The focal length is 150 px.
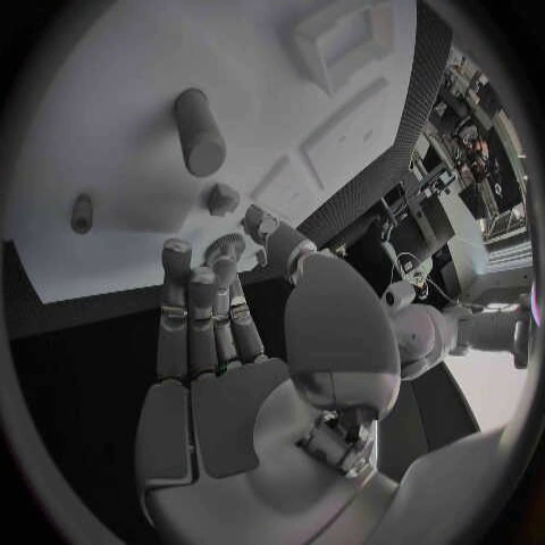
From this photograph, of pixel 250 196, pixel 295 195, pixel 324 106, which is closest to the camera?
pixel 324 106

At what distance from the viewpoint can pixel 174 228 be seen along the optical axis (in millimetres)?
120

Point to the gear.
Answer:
[225, 243]

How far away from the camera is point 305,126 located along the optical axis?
0.361 feet

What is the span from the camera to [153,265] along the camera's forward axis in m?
0.15

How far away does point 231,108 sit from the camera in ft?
0.23

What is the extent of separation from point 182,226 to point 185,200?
0.04 m

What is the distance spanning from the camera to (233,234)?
200 mm

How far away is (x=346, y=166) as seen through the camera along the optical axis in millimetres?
192

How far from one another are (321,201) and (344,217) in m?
0.25

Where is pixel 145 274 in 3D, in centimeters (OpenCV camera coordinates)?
(-15.2, 0.2, 15.3)

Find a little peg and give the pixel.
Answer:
[82,211]

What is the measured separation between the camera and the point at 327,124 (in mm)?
114

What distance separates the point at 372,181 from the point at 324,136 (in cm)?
29.7

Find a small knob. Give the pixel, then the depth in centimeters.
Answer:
(221, 199), 11.8 centimeters

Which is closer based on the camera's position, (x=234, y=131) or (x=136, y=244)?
(x=234, y=131)

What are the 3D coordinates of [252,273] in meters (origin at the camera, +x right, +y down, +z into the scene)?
(-0.044, 0.003, 0.425)

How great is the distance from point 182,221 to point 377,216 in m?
1.45

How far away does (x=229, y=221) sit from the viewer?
0.18 m

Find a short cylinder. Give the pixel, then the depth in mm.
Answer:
(200,130), 41 mm

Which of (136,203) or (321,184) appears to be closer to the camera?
(136,203)
